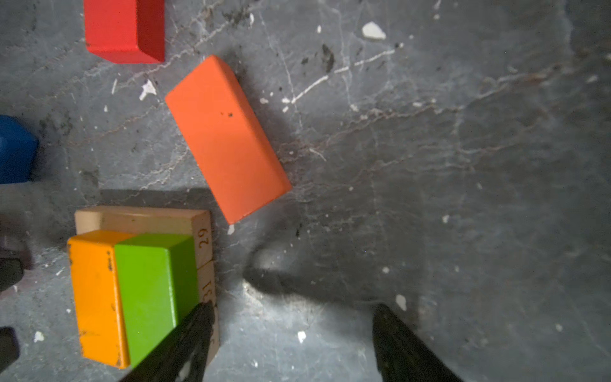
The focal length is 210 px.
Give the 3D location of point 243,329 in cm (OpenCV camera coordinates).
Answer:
(-2.6, 6.9, 11.5)

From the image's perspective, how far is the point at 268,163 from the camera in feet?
0.277

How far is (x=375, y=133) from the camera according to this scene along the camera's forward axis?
0.088 metres

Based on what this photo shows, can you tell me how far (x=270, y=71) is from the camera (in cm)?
9.5

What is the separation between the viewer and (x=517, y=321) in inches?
3.27

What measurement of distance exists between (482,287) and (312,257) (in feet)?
0.223

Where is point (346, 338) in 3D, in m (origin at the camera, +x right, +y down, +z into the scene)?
(0.026, 0.065, 0.101)

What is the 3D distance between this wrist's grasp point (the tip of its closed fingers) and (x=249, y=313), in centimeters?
2.9

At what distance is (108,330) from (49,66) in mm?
145

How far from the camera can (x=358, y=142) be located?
0.090m

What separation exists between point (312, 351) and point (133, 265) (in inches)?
3.60

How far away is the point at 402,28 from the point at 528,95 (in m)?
0.049

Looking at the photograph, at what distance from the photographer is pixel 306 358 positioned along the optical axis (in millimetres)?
108

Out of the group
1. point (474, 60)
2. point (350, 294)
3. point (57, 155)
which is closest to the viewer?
point (474, 60)

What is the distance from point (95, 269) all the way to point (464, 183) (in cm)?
16.2

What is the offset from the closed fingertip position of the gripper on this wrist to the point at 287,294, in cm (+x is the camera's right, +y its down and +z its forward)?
(-0.1, -0.3, 1.2)

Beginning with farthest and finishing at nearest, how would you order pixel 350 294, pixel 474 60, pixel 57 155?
1. pixel 57 155
2. pixel 350 294
3. pixel 474 60

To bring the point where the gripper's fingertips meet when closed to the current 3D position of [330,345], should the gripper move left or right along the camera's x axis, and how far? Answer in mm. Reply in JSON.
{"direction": "right", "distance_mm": 20}

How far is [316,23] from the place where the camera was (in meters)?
0.088

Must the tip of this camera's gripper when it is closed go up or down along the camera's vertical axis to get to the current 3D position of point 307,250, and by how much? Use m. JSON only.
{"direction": "up", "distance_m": 0.025}

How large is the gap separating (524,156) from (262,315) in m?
0.127

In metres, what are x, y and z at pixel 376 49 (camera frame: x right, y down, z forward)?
(0.033, -0.052, 0.084)

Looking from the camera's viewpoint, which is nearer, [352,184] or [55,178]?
[352,184]

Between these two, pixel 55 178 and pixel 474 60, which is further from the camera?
pixel 55 178

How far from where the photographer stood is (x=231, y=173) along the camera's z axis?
8.9 centimetres

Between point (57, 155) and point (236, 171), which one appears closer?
point (236, 171)

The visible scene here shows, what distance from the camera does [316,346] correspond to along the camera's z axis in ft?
0.347
